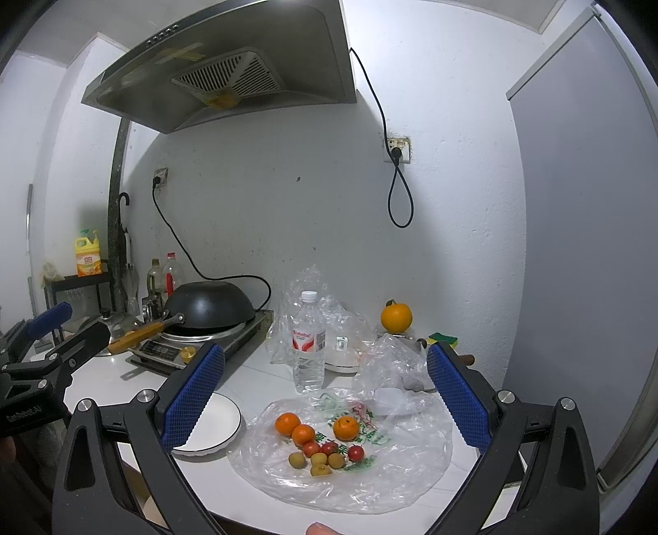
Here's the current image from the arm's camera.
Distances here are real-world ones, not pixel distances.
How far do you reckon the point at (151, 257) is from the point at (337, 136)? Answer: about 95.9 centimeters
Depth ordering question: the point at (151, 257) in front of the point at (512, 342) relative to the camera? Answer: no
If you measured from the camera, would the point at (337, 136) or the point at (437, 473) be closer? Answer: the point at (437, 473)
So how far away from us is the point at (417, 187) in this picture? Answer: about 76.0 centimeters
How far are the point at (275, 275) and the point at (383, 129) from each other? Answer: about 63.8 centimeters
